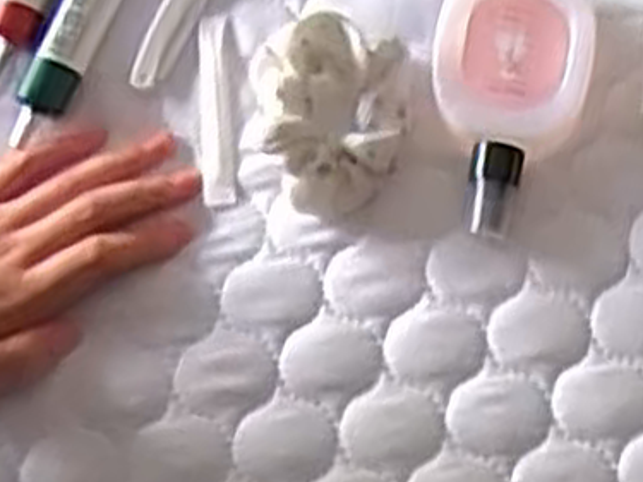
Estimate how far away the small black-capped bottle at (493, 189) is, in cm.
56.0
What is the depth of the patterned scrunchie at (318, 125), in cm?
56.2
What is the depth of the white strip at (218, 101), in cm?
58.6
